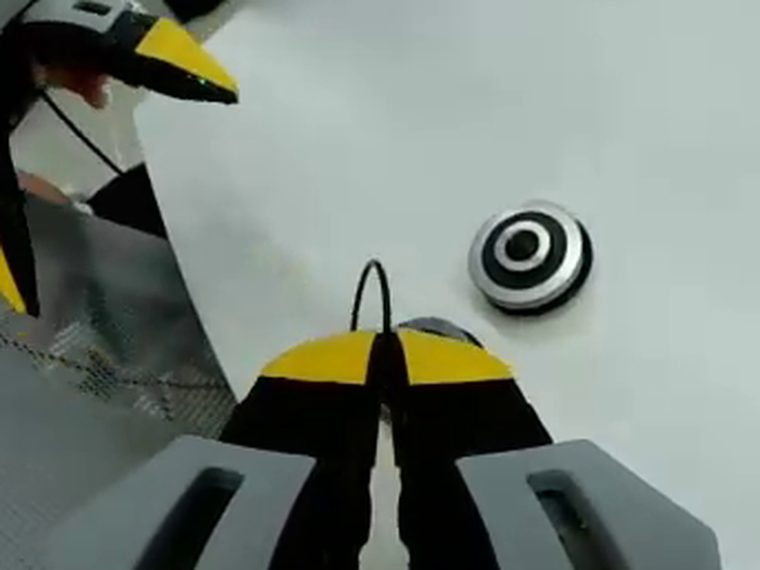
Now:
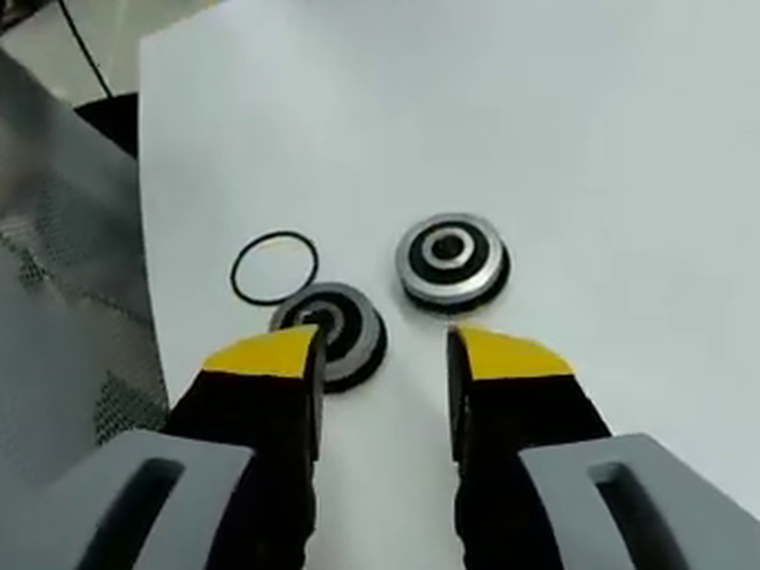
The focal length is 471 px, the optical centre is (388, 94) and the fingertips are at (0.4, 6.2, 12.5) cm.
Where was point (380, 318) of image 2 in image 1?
[469, 334]
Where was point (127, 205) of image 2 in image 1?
[173, 288]
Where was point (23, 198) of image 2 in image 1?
[66, 306]
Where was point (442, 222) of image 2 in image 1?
[509, 218]
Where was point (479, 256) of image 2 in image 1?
[558, 246]
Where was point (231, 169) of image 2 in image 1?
[267, 214]
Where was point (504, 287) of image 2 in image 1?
[588, 275]
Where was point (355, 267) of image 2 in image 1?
[430, 285]
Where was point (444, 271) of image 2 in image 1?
[524, 273]
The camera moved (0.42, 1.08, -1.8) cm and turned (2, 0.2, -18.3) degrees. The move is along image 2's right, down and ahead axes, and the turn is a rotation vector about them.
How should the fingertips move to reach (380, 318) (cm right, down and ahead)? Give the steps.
Same point in image 1: (469, 334)
Lens distortion: too large to triangulate
Depth ≈ 16.3 cm
Right of the camera ≈ -0.3 cm
Down from the camera ≈ 8.4 cm
From the fingertips = (right, down, depth) - fingertips = (-0.3, 8.4, 16.3) - (0.4, 6.2, 12.5) = (-0.7, 2.2, 3.8) cm
If I closed now, would that point be between the fingertips? no
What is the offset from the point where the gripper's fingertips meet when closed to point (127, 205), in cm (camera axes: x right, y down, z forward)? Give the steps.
Same point in image 1: (173, 288)
Lens distortion: too large to triangulate
Depth ≈ 27.7 cm
Right of the camera ≈ -17.6 cm
Down from the camera ≈ 7.5 cm
From the fingertips = (right, down, depth) - fingertips = (-17.6, 7.5, 27.7) - (0.4, 6.2, 12.5) = (-18.0, 1.3, 15.2) cm
If I closed now, would that point be between the fingertips? no
